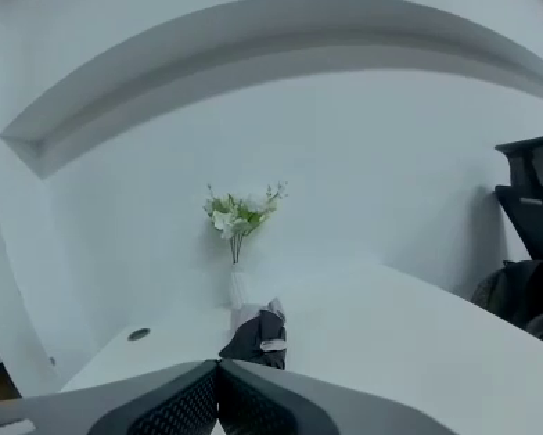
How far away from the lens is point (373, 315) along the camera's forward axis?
35.0 cm

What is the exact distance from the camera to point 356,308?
1.274 ft

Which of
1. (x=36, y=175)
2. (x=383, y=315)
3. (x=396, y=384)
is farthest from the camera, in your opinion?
(x=36, y=175)

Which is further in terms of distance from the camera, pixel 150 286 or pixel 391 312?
pixel 150 286

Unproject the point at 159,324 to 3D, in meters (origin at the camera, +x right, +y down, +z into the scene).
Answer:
(-0.297, 0.290, 0.464)

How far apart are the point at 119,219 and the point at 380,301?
677mm

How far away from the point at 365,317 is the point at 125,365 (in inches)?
18.97

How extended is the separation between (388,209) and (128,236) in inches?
28.88

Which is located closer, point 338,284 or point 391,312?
point 391,312

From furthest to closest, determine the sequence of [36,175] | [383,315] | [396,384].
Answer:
[36,175]
[383,315]
[396,384]

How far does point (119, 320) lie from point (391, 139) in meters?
0.983

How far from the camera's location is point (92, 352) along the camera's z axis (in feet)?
1.440

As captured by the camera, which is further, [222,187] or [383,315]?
[222,187]

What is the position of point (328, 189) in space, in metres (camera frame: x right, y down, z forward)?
(0.149, -0.075, 0.562)

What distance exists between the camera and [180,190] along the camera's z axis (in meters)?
0.518

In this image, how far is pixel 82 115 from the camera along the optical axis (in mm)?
482

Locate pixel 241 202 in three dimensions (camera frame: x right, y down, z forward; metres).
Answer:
(-0.054, -0.028, 0.390)

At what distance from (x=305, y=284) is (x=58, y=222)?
80.5cm

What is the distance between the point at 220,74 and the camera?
0.534 metres

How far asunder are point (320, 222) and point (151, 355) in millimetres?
512

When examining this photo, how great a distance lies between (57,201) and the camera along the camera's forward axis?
0.469 meters

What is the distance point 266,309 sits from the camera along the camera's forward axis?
325 mm

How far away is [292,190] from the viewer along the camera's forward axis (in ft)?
1.808
